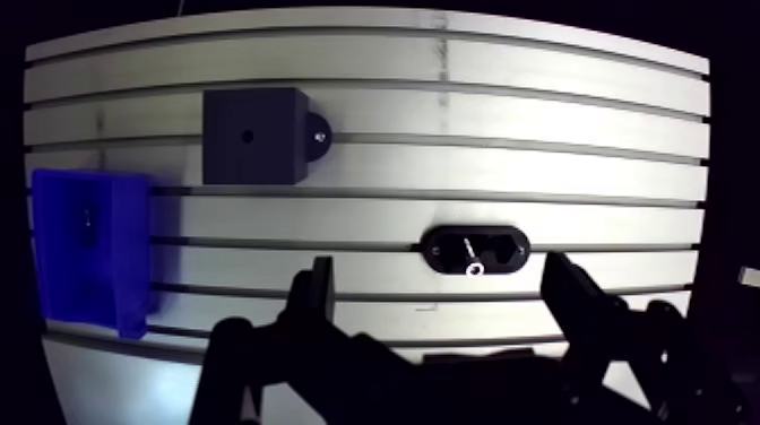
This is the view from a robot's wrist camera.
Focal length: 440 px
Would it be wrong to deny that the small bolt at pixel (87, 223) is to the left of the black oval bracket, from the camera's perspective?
Yes
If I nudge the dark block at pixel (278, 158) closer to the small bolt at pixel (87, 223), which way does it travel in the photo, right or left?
Left
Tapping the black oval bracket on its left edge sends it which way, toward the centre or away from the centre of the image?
Away from the centre
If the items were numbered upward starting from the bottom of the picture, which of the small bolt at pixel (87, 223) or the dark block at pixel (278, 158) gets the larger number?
The dark block
